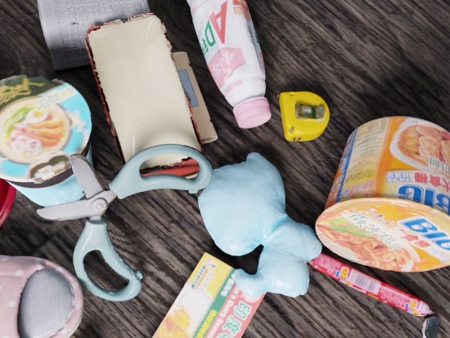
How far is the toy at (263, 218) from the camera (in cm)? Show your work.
Edge pixels: (224, 165), (297, 297)
True size across the view ≈ 15.9 cm
Size in the image = √((297 − 224)² + (297 − 165)²) = 151 px
Focal length ≈ 590 px
Distance = focal length × true size ÷ size in the image = 590 × 15.9 ÷ 151 = 62.1 cm
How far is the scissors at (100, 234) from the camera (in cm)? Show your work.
Edge pixels: (187, 146), (93, 294)
True size across the view ≈ 17.2 cm
Size in the image = √((187 − 93)² + (294 − 146)²) = 175 px
Distance = focal length × true size ÷ size in the image = 590 × 17.2 ÷ 175 = 58.0 cm
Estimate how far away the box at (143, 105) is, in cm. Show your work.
Edge pixels: (138, 14), (188, 178)
True size across the view ≈ 17.9 cm
Size in the image = √((188 − 138)² + (178 − 14)²) = 171 px
Distance = focal length × true size ÷ size in the image = 590 × 17.9 ÷ 171 = 61.8 cm
